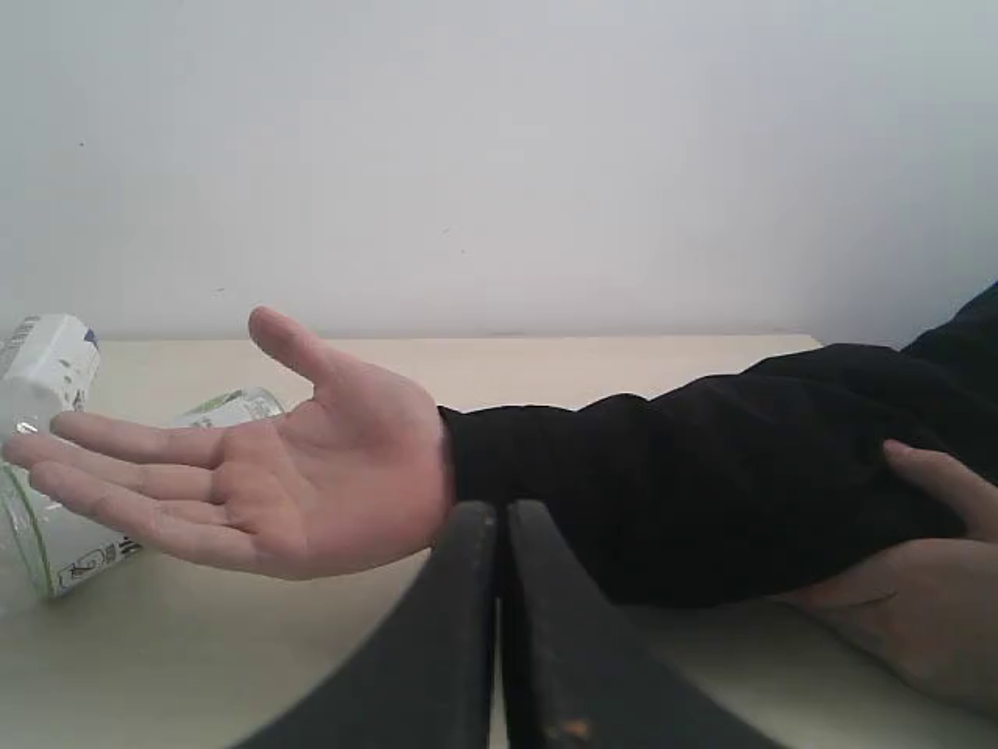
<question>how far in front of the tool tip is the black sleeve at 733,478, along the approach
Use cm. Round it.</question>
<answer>18</answer>
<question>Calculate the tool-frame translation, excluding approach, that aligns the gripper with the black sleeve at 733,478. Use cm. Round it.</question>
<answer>right: 10, down: 9</answer>
